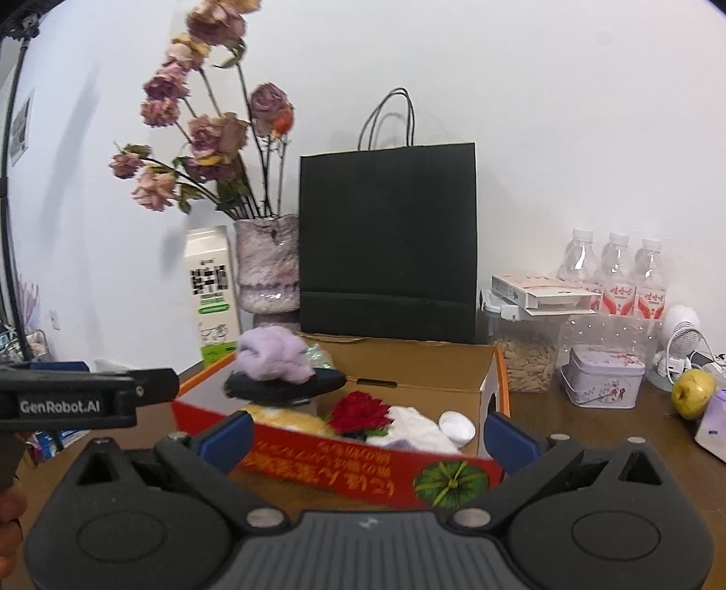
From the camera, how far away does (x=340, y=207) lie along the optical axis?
1.536 ft

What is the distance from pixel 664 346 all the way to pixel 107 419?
64.7cm

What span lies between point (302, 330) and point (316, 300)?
5.4 cm

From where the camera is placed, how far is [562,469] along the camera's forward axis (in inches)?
2.52

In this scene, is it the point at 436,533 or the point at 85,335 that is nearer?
the point at 436,533

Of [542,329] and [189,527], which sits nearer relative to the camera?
[189,527]

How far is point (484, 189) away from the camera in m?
0.50

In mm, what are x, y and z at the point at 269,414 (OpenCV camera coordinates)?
(-87, 109, 304)

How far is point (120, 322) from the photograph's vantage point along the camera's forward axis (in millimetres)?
873

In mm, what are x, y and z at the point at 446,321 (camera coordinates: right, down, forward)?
(106, 32, 439)

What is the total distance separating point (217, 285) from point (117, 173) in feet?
0.98

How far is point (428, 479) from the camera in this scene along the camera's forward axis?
235 millimetres

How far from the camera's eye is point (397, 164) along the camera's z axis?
0.43 meters

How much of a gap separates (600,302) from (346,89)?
52.2 centimetres

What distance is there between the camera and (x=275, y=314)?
0.53 meters

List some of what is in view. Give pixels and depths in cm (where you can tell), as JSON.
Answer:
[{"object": "white cap", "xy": [456, 426], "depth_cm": 32.9}, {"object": "seed jar", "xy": [526, 359], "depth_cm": 42.0}, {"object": "tin", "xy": [602, 376], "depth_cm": 36.3}, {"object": "yellow-green fruit", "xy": [693, 387]}, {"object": "purple pack", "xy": [724, 426]}]

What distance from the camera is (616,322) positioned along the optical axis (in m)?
0.42

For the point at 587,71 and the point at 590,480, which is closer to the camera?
the point at 590,480
